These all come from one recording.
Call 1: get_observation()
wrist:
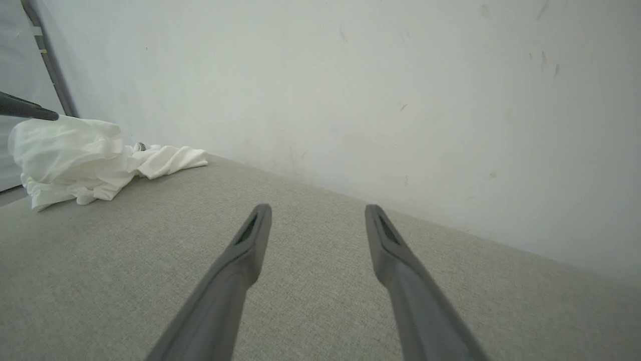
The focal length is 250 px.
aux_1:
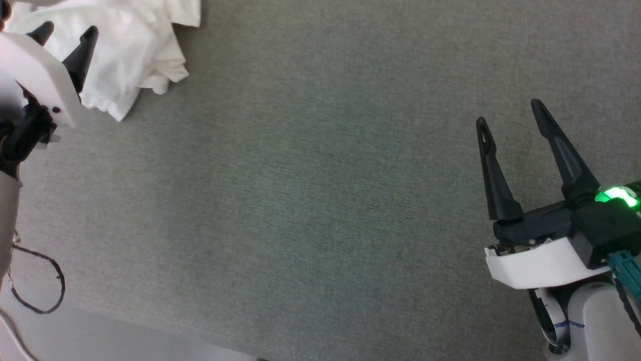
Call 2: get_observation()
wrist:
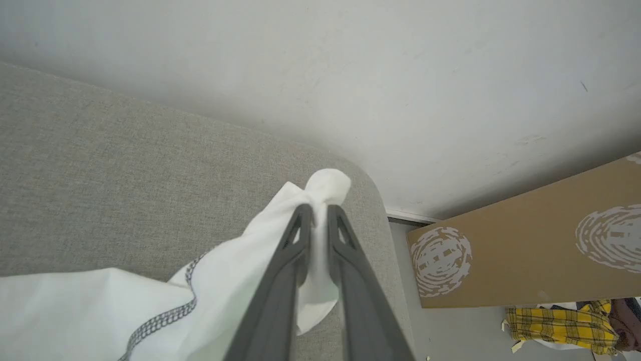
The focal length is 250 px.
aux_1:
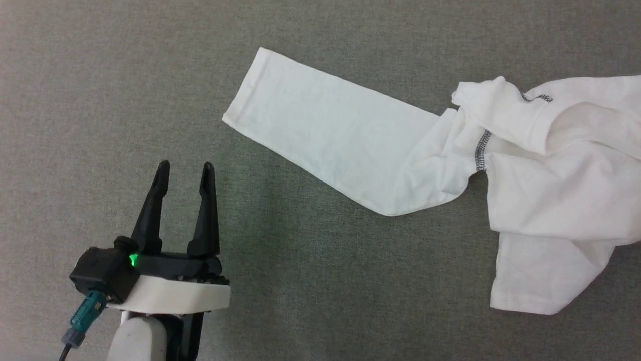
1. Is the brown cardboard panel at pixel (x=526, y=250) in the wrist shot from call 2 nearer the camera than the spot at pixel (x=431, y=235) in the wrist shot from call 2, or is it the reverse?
The brown cardboard panel at pixel (x=526, y=250) in the wrist shot from call 2 is in front.
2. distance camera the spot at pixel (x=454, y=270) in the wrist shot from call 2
I'd say 0.689 metres.
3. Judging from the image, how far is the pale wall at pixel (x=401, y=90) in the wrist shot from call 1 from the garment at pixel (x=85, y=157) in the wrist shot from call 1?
Estimated: 0.457 metres.
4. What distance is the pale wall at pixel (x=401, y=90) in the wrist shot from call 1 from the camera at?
0.389 metres from the camera.
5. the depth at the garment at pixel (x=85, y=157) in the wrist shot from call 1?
It's roughly 0.317 metres from the lens.
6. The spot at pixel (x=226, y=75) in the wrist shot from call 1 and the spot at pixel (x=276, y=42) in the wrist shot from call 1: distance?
Best guess: 0.172 metres.
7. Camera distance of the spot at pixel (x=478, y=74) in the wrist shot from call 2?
0.329 metres from the camera.
